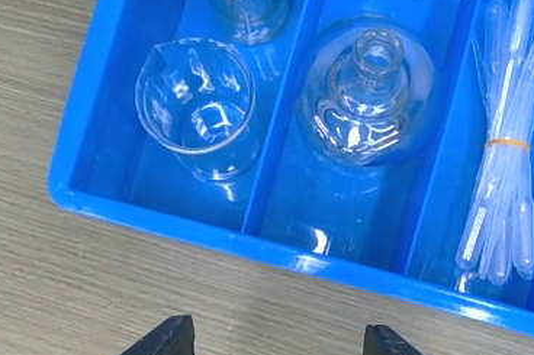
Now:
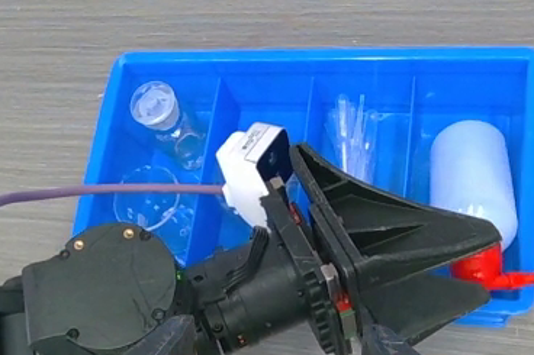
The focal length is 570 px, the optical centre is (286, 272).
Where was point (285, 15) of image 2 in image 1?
out of view
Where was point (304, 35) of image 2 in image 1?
out of view
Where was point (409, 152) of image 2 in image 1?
out of view
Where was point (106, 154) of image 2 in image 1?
out of view
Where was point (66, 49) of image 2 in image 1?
out of view
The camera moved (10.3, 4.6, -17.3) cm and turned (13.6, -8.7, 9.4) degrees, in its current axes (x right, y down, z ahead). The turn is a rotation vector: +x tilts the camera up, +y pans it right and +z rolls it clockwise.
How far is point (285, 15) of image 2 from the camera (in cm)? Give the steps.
Match in image 1: out of view, so can't triangulate
Depth by eye ≈ 56.2 cm
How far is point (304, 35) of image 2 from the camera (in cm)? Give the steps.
Match in image 1: out of view, so can't triangulate
Depth by eye ≈ 55.2 cm
